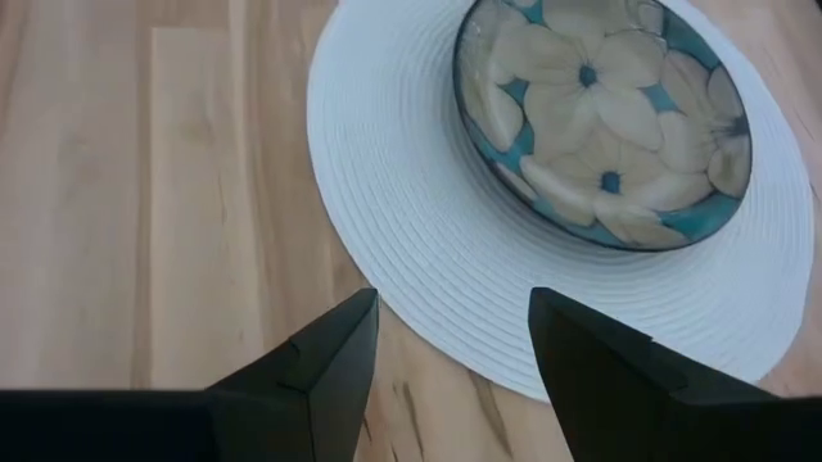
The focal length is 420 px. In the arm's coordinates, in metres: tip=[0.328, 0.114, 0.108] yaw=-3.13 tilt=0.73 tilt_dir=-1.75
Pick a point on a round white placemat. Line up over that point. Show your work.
Round white placemat: pixel (411, 204)
Going straight down, the gripper lands at: (396, 346)
Error right in the picture ≈ 0.007 m
Error up in the picture ≈ 0.080 m
Picture right, in the arm's axes = (cos(yaw), sin(yaw)) = (cos(-3.13), sin(-3.13)) = (-1.000, -0.012)
Picture up, in the arm's axes = (-sin(yaw), cos(yaw)) = (0.012, -1.000)
Move = error right × picture right + error up × picture up = 0.007 × (-1.000, -0.012) + 0.080 × (0.012, -1.000) = (-0.006, -0.080) m
New position = tip + move = (0.328, 0.114) + (-0.006, -0.080) = (0.322, 0.034) m
Length of the move = √((-0.006)² + (-0.080)²) = 0.080 m
Lined up already (within 0.02 m)? 0.080 ≥ 0.02, so no
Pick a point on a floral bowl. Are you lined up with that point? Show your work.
Floral bowl: pixel (604, 116)
Going straight down, the gripper lands at: (396, 346)
Error right in the picture ≈ 0.140 m
Error up in the picture ≈ 0.155 m
Picture right, in the arm's axes = (cos(yaw), sin(yaw)) = (cos(-3.13), sin(-3.13)) = (-1.000, -0.012)
Picture up, in the arm's axes = (-sin(yaw), cos(yaw)) = (0.012, -1.000)
Move = error right × picture right + error up × picture up = 0.140 × (-1.000, -0.012) + 0.155 × (0.012, -1.000) = (-0.138, -0.157) m
New position = tip + move = (0.328, 0.114) + (-0.138, -0.157) = (0.190, -0.043) m
Length of the move = √((-0.138)² + (-0.157)²) = 0.209 m
Lined up (within 0.02 m)? 0.209 ≥ 0.02, so no
